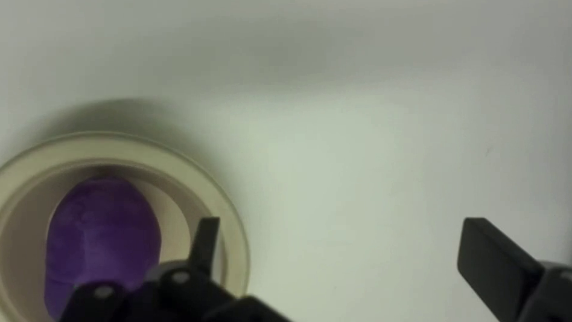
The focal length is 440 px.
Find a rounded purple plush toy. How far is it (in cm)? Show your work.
Pixel: (101, 237)
Opposite edges: (46, 261), (154, 215)
Apparent size = √((154 - 46)² + (261 - 215)²) = 117 px
Physical size ≈ 6.1 cm
Distance from the camera = focal length · physical size / apparent size = 440 · 6.1 / 117 = 22.9 cm
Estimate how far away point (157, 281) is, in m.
0.115
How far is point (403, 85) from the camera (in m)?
0.276
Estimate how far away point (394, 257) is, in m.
0.315
